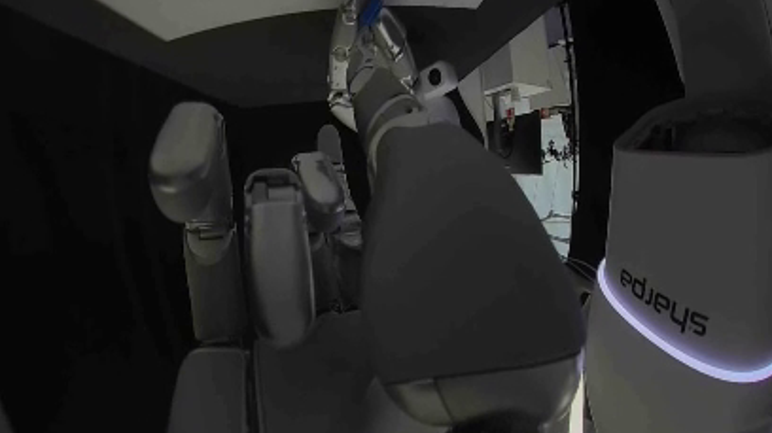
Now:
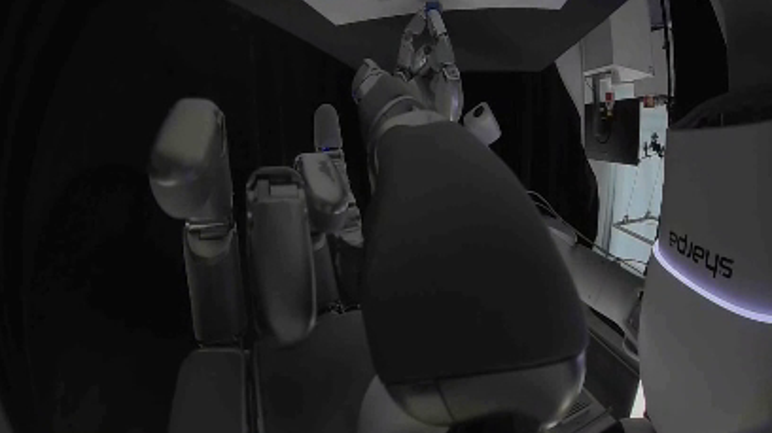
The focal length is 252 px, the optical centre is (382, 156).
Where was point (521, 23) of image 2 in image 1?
[422, 30]
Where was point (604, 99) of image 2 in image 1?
[505, 115]
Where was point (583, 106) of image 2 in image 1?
[485, 124]
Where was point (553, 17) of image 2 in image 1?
[465, 20]
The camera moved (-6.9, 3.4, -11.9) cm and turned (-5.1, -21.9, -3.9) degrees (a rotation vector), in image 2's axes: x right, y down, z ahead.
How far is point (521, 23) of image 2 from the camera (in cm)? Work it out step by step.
Same point in image 1: (422, 30)
Lens distortion: too large to triangulate
Estimated depth ≈ 37.3 cm
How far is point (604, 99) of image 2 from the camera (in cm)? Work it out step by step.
Same point in image 1: (505, 115)
Lens distortion: too large to triangulate
Estimated depth ≈ 118.6 cm
